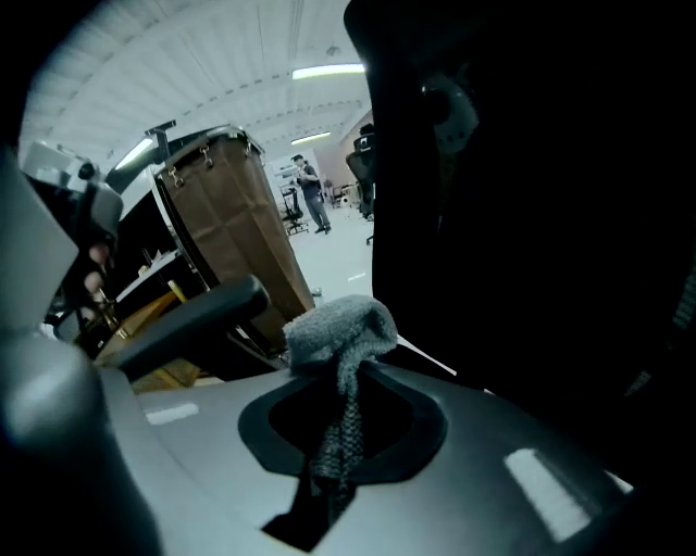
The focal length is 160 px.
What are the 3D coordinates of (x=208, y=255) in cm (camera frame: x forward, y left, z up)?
(47.5, 49.7, 7.3)

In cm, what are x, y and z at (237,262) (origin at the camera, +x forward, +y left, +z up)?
(54.1, 41.3, 5.3)

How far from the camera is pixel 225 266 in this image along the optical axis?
0.520 metres

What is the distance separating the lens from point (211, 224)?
450 millimetres

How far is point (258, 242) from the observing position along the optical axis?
1.775ft

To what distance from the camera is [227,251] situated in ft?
1.670

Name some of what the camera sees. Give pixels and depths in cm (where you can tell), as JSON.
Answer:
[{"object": "brown panel", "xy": [234, 218], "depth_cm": 47.7}, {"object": "black chair", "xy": [544, 218]}, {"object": "armrest", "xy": [186, 316]}, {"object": "grey cloth", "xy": [339, 327]}]

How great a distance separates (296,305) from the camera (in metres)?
0.692

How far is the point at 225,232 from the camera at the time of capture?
0.482m

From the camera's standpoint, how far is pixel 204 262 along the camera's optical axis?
0.478 metres

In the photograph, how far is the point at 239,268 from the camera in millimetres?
554
